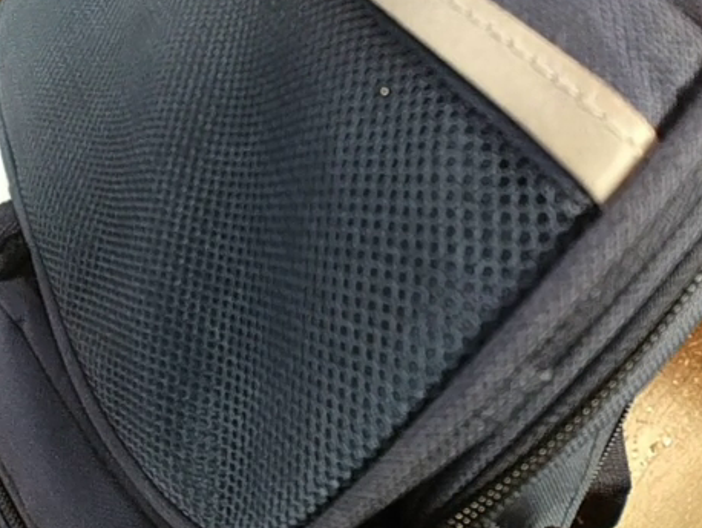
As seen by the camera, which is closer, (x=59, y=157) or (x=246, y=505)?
(x=246, y=505)

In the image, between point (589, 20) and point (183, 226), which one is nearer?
point (589, 20)

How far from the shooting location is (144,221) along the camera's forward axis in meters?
0.099

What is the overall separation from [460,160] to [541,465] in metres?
0.045

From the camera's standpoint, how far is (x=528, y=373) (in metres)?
0.061

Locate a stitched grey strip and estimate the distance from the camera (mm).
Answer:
(449, 13), 67 mm

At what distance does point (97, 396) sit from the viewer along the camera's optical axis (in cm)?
9.8

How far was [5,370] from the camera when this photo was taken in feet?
0.396

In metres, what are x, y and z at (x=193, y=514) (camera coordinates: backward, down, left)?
(-0.082, 0.044, 0.029)

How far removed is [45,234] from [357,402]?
0.305 feet

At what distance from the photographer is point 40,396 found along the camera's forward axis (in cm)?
11.6

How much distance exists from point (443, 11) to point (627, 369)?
0.189ft

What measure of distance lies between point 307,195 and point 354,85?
18mm

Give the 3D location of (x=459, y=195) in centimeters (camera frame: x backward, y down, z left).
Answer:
(-6.4, -0.9, -1.4)

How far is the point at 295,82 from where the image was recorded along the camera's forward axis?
0.084 m

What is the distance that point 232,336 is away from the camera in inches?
3.38

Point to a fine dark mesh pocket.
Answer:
[296,267]

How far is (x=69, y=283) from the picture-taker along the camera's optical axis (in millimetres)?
107

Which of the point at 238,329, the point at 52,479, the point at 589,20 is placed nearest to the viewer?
the point at 589,20
